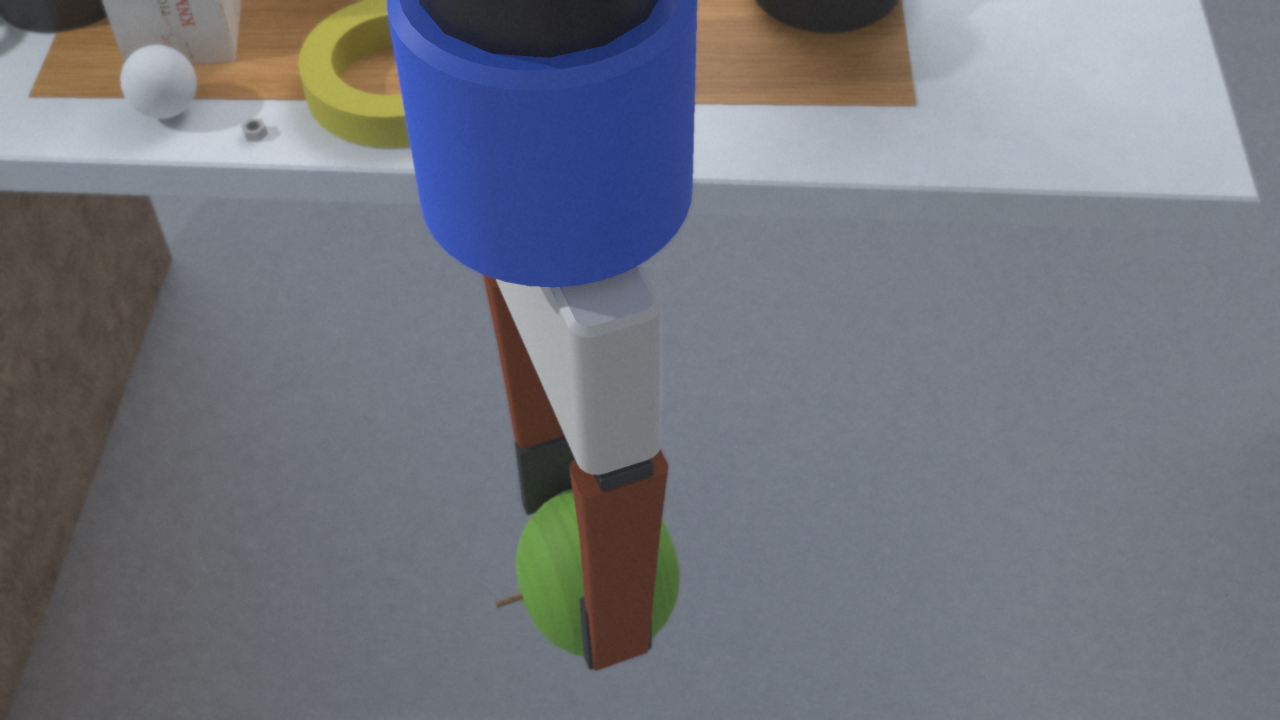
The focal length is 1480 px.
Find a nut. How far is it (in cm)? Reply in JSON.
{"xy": [254, 129], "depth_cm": 88.1}
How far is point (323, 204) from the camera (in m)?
2.180
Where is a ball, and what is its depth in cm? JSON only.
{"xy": [158, 81], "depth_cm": 85.6}
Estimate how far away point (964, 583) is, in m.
1.758
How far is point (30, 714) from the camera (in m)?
1.664
